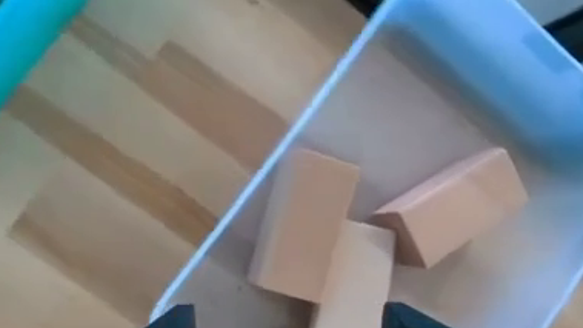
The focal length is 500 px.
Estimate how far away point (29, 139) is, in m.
0.218
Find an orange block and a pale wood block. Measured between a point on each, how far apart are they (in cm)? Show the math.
Orange block: at (346, 324), depth ~ 21.4 cm
Pale wood block: at (316, 182), depth ~ 20.9 cm
Difference across the image ~ 6.1 cm
Depth difference = 21.4 - 20.9 = 0.5 cm
Distance = sqrt(difference across the image**2 + depth difference**2) = sqrt(6.1**2 + 0.5**2) = 6.1 cm
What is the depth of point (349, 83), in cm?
24.3
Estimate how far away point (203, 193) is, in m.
0.234
